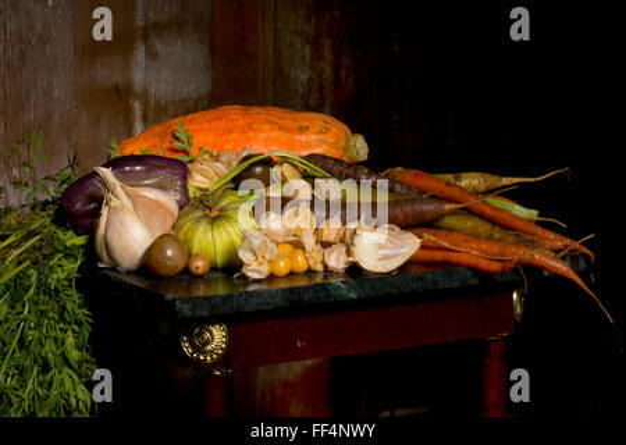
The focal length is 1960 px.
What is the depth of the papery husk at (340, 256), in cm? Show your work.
Endpoints: (323, 259), (353, 259)
Physical size ≈ 2.1 cm
Apparent size = 353 - 323 = 30 px
Depth = focal length * physical size / apparent size = 1960 * 2.1 / 30 = 137.2 cm
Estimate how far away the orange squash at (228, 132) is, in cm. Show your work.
Endpoints: (124, 140), (368, 146)
Physical size ≈ 20.0 cm
Apparent size = sqrt((368 - 124)^2 + (146 - 140)^2) = 244 px
Depth = focal length * physical size / apparent size = 1960 * 20.0 / 244 = 160.7 cm
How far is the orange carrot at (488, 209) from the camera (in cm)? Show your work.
Endpoints: (392, 168), (593, 255)
Physical size ≈ 16.4 cm
Apparent size = sqrt((593 - 392)^2 + (255 - 168)^2) = 219 px
Depth = focal length * physical size / apparent size = 1960 * 16.4 / 219 = 146.8 cm
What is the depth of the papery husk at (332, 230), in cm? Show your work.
Endpoints: (315, 230), (345, 230)
Physical size ≈ 2.2 cm
Apparent size = 345 - 315 = 30 px
Depth = focal length * physical size / apparent size = 1960 * 2.2 / 30 = 143.7 cm
